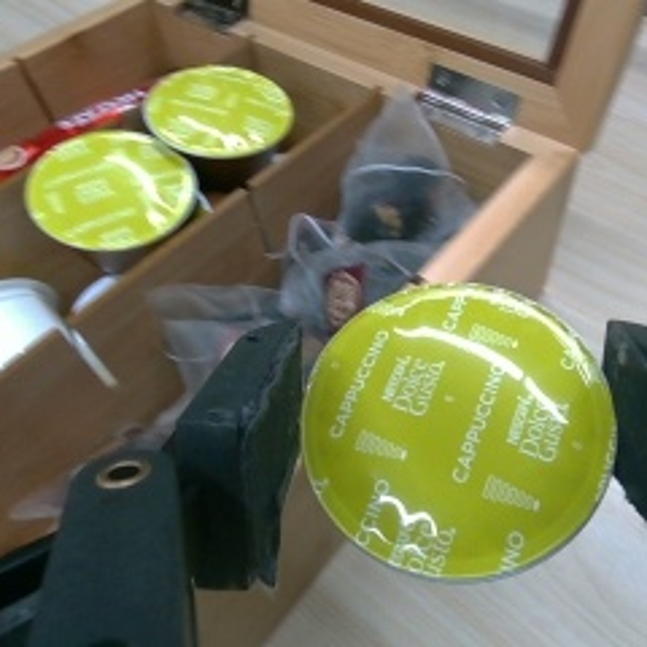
[request] Find the distance between the lid at (459, 419) and the camera.
[reply] Looks like 8.6 centimeters.
[request] Give me the width of the lid at (459, 419), please.
[reply] Approximately 4.6 centimeters.
